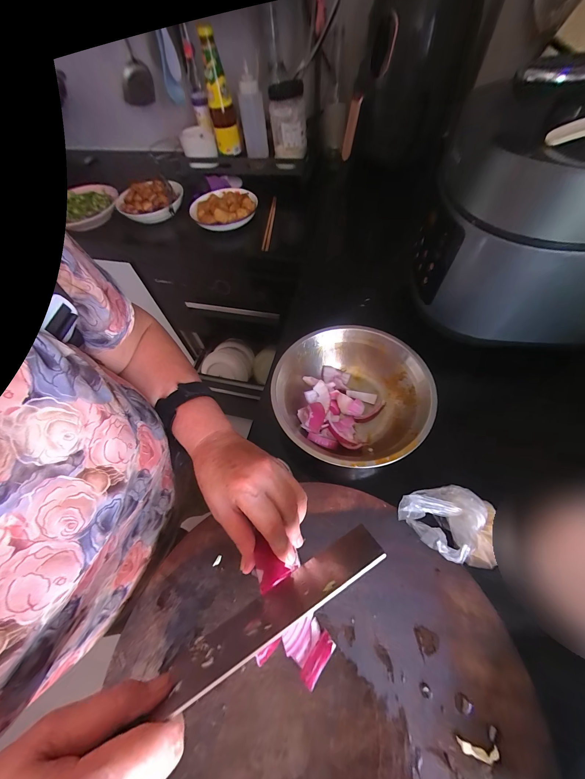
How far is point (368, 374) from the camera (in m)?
0.340
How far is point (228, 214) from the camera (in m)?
0.743
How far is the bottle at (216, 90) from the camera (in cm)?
70.2
